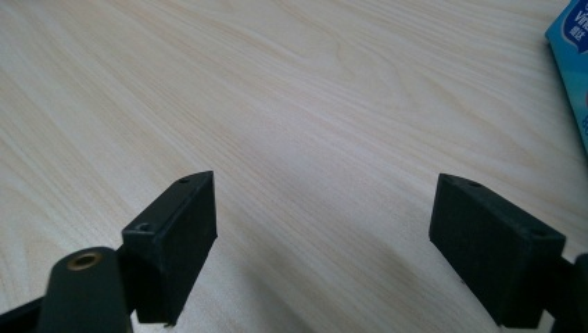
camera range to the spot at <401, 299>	10.7 centimeters
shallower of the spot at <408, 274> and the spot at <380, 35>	The spot at <408, 274>
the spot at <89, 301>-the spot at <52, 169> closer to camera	The spot at <89, 301>
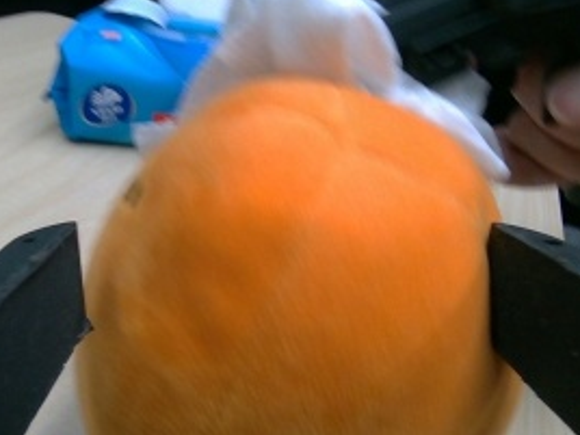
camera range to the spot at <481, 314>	9.1 centimeters
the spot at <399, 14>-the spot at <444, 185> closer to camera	The spot at <444, 185>
